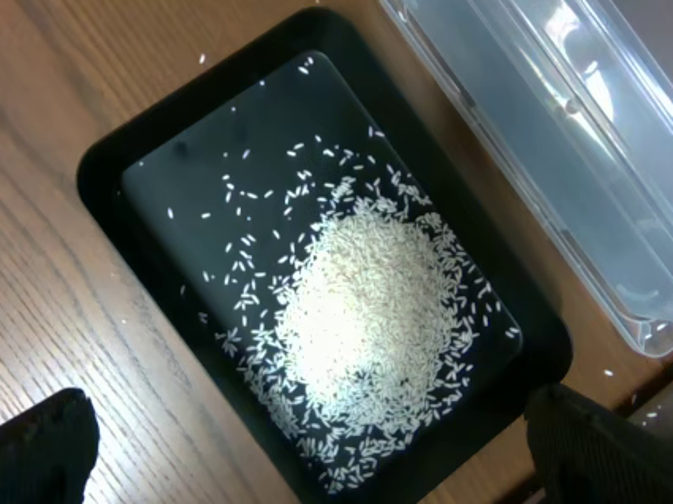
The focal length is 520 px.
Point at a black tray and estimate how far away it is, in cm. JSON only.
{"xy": [231, 114], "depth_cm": 33.1}
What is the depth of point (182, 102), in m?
0.317
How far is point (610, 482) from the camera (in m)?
0.072
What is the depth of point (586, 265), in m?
0.350
